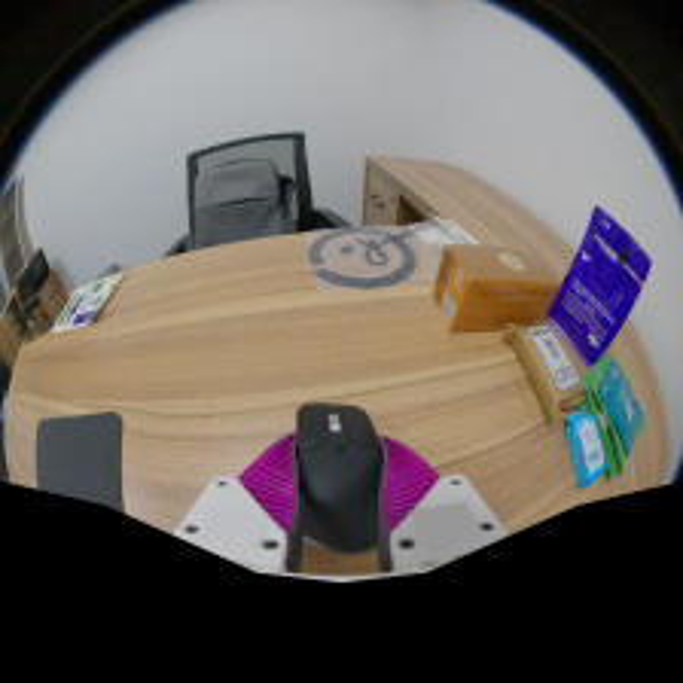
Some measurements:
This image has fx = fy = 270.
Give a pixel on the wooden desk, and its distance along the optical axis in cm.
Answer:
(245,352), 26 cm
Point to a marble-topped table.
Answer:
There isn't a marble-topped table in this view.
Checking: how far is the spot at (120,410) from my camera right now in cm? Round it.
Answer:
21 cm.
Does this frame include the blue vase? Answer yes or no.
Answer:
No.
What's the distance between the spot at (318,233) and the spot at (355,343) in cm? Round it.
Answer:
25 cm.
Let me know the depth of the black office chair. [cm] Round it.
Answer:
77 cm.
